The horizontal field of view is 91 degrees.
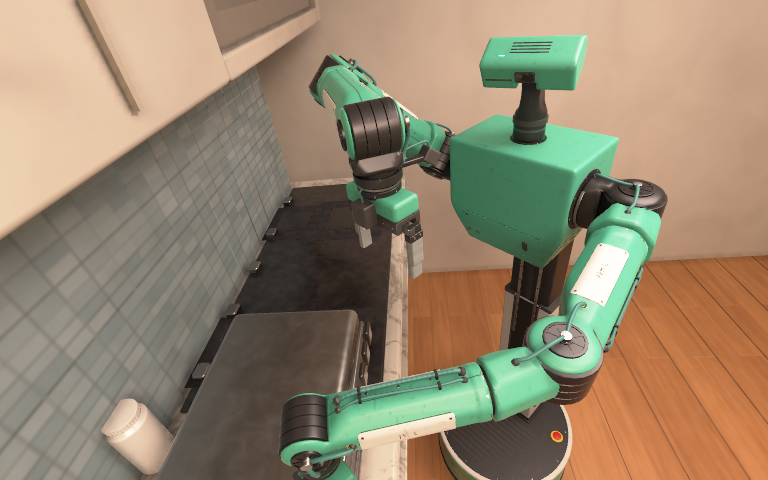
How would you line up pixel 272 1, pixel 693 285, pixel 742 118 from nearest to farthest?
pixel 272 1
pixel 742 118
pixel 693 285

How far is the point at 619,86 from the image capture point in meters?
2.04

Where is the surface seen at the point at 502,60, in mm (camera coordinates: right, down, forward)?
(230, -348, 728)

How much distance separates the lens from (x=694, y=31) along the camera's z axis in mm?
1874

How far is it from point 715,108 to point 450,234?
164.6 cm

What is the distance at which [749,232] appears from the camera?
2.55 metres

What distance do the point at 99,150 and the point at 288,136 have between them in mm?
1895

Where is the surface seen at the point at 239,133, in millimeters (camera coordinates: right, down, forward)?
(-654, -482, 1700)

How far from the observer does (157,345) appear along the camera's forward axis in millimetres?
1113

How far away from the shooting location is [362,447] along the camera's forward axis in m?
0.49

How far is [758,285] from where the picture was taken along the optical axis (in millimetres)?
2451

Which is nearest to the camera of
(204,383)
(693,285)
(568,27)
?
(204,383)

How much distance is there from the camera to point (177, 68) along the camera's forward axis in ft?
2.24

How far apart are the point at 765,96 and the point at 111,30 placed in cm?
291.8

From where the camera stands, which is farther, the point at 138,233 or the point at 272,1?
the point at 272,1

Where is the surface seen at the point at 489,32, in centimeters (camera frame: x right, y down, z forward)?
(54.0, -106.3, 192.4)

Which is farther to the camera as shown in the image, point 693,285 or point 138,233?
point 693,285

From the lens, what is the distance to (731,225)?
252.6 centimetres

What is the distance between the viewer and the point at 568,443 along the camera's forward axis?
1.57m

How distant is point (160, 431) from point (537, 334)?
102.1 cm

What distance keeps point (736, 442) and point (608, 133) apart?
165.9cm

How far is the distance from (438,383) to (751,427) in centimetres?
222.5
